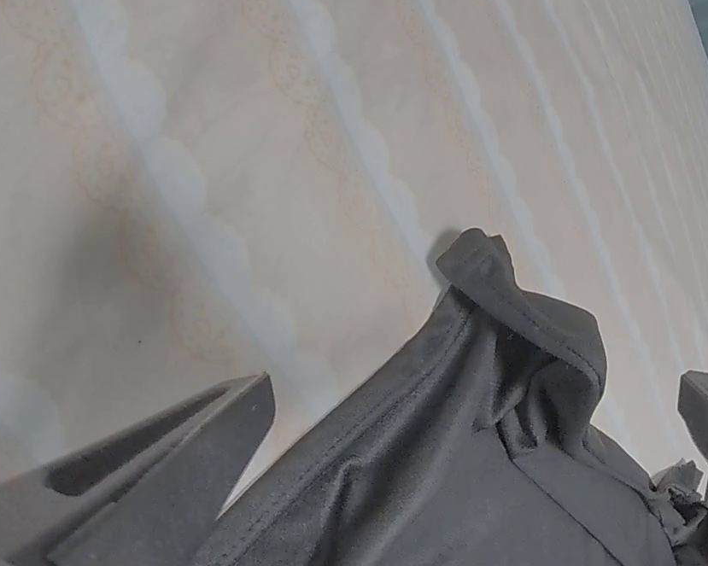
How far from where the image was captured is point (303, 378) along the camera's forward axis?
166 millimetres

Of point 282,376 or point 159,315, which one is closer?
point 159,315

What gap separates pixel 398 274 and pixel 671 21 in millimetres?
785

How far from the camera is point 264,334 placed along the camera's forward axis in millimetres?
158

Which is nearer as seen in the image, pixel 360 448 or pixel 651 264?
pixel 360 448

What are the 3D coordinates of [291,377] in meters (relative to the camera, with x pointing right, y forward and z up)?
(-0.022, 0.164, -0.034)

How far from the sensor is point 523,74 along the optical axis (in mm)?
247

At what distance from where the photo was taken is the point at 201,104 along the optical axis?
0.142m

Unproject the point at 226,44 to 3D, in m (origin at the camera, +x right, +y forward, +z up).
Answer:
(-0.049, 0.144, 0.081)

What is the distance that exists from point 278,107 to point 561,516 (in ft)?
0.905

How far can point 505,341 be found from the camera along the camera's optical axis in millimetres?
210

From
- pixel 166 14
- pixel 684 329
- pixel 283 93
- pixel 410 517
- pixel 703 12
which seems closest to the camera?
pixel 166 14

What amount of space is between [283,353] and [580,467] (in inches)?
8.65

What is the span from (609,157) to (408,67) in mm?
229

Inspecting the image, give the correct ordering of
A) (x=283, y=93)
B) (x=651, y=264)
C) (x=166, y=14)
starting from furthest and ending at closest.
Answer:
(x=651, y=264) → (x=283, y=93) → (x=166, y=14)

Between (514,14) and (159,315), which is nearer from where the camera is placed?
(159,315)

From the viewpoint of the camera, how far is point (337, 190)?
173 mm

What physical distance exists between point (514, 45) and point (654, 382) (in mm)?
336

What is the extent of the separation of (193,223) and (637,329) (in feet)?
1.169

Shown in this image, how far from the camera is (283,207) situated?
0.161 meters

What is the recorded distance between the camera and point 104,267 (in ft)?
0.426

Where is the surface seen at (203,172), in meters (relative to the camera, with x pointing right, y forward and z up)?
(-0.050, 0.144, 0.034)

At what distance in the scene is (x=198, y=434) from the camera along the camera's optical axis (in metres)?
0.085
